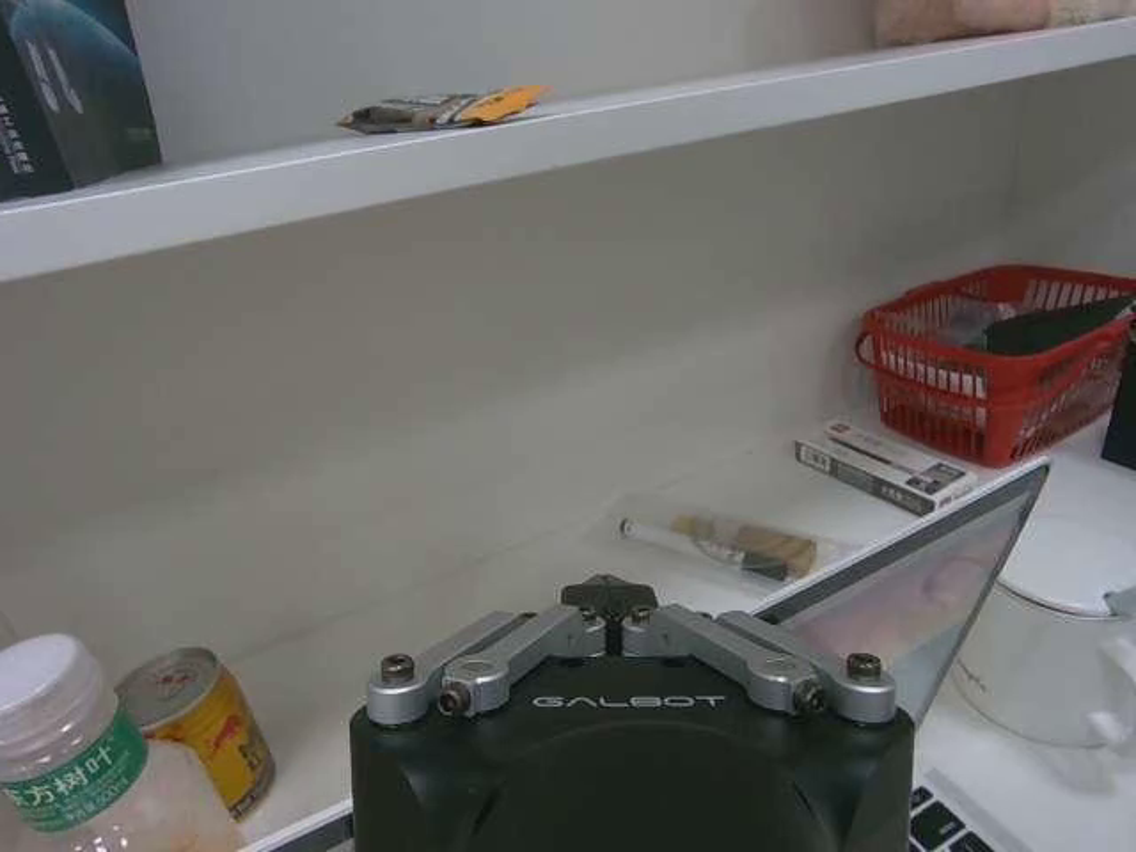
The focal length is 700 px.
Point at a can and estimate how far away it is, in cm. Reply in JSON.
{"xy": [201, 725], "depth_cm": 37.4}
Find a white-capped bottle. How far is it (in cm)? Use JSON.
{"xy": [71, 753], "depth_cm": 23.8}
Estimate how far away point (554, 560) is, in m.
0.583
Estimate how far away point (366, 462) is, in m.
0.519
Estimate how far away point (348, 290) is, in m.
0.469
